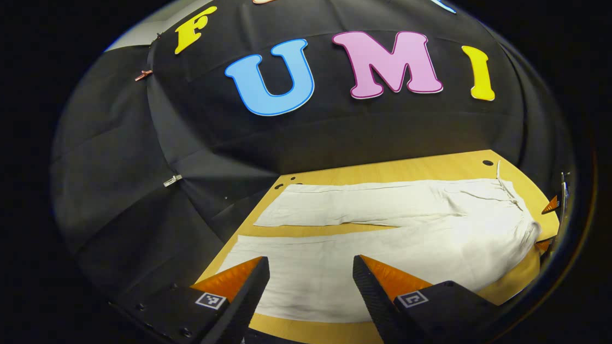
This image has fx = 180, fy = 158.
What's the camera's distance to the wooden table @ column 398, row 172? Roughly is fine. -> approx. 23 in
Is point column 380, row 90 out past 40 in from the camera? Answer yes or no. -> no
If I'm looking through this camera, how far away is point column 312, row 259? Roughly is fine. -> approx. 14 in
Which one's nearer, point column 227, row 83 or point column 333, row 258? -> point column 333, row 258
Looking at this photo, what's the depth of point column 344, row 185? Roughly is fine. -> approx. 24 in
